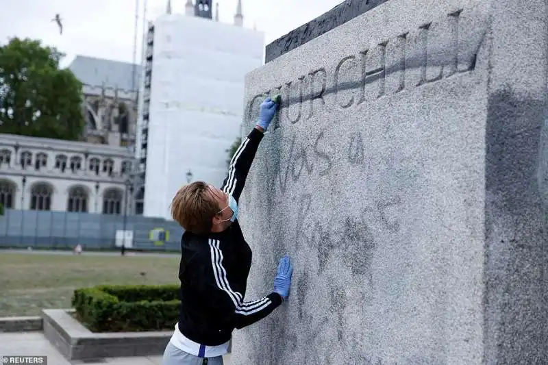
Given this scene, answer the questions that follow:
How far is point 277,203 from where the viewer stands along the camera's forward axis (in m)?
3.68

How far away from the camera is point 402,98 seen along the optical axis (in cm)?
263

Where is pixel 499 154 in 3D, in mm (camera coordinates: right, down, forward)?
(796, -99, 2154)

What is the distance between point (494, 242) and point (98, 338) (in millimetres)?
5618

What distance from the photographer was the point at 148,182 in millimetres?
49719

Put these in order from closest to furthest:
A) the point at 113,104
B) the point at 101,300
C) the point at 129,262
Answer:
the point at 101,300 → the point at 129,262 → the point at 113,104

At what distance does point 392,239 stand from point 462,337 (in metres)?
0.55

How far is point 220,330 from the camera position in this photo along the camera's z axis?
288 centimetres

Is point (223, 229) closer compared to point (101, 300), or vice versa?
point (223, 229)

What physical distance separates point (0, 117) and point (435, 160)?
203ft

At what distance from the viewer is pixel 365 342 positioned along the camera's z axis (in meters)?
2.77

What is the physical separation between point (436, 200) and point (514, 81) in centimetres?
52

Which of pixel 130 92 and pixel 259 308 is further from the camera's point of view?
pixel 130 92

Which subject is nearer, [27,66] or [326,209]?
[326,209]

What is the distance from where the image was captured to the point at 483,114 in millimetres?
2174

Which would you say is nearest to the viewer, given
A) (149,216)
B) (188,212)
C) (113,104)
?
(188,212)

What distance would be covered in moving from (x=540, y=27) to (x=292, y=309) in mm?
1950

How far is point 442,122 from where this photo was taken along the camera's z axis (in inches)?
93.4

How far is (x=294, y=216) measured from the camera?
3.46 metres

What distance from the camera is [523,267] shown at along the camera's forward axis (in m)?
2.17

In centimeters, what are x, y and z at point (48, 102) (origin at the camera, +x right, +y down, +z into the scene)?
(-2065, -736, 5603)

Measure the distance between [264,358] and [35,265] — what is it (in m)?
21.6

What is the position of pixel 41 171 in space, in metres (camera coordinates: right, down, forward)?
(-21.43, -1.01, 56.25)
